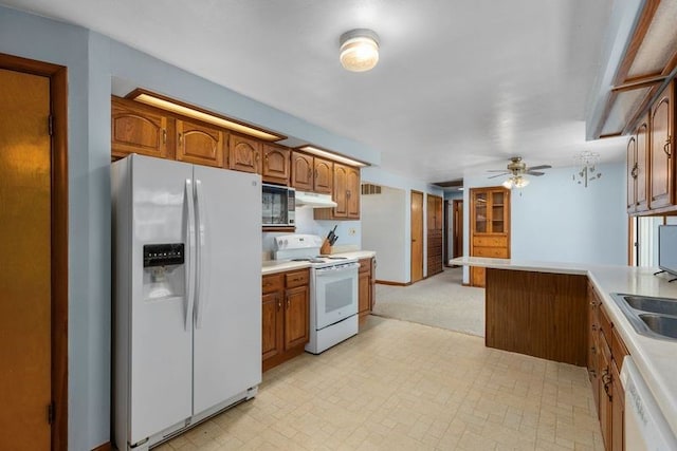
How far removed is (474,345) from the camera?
345 cm

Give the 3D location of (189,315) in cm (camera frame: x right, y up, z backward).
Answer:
(-93, -56, -198)

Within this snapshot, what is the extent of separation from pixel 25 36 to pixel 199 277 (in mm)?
1528

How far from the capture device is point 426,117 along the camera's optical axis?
3.12m

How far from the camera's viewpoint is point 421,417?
2170 mm

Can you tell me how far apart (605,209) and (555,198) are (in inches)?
29.1

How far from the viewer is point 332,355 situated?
10.5 ft

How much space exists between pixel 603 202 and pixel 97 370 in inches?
277

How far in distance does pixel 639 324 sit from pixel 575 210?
533 centimetres

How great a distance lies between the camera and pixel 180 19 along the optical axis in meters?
1.66

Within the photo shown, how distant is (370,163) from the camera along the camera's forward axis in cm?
434

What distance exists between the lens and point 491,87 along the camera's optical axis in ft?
7.97

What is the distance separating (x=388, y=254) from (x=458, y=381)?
14.0 ft

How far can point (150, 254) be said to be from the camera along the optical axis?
6.03 feet

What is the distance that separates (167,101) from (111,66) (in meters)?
0.35

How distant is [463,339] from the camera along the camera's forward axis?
3.64m

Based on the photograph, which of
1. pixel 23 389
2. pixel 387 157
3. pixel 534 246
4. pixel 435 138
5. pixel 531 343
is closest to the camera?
pixel 23 389

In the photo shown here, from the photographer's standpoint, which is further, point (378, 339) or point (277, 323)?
point (378, 339)

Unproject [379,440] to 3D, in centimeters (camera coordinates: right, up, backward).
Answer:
(25, -132, -194)

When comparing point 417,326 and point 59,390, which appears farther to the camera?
point 417,326

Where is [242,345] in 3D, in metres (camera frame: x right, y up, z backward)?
(-0.69, -0.87, -2.30)

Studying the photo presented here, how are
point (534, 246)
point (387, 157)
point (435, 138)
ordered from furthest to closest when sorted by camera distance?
point (534, 246) > point (387, 157) > point (435, 138)
